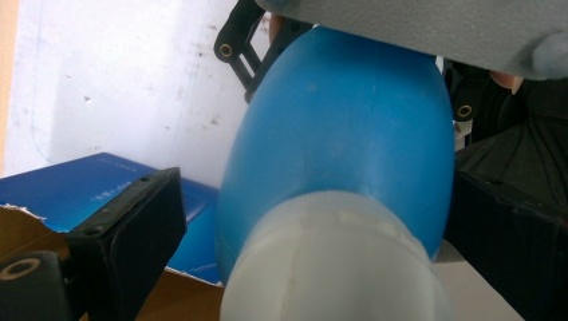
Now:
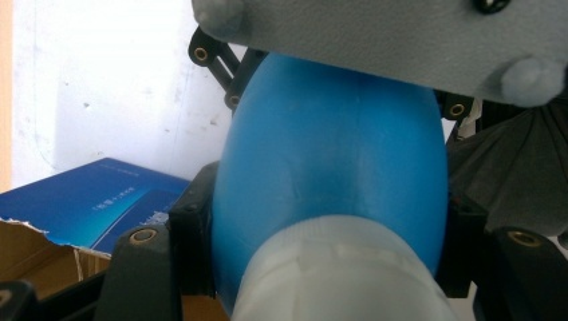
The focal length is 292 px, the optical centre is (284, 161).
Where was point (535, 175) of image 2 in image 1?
[522, 188]
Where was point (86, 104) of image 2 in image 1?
[87, 98]
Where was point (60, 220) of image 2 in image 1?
[58, 208]
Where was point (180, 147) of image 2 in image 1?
[179, 145]
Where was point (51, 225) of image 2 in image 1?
[49, 212]
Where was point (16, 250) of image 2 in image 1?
[6, 240]
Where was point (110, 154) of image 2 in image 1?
[107, 149]
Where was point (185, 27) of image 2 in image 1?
[193, 28]
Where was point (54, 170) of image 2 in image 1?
[48, 162]
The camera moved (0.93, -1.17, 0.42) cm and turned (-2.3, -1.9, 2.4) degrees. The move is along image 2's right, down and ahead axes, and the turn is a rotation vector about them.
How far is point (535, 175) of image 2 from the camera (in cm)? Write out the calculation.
Match in image 1: (522, 188)
Lens distortion: small
Without the rotation = (522, 188) rotated by (2.3, 1.9, -2.4) degrees = (539, 166)
Parallax in y = 166 - 175 = -9 px, too small to triangulate
Estimated depth ~ 39.8 cm
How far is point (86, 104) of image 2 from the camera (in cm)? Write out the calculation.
Match in image 1: (87, 98)
Lens distortion: small
Without the rotation = (87, 98) rotated by (2.3, 1.9, -2.4) degrees = (96, 95)
Parallax in x = 96 - 86 = 10 px
Pixels from centre = 96 - 284 = -188 px
Depth = (focal length * move right - pixels from centre * move ahead) / parallax = (292 * 0.93 - (-188) * 0.42) / 10 = (271.56 - (-78.96)) / 10 = 350.52 / 10 = 35.1 cm
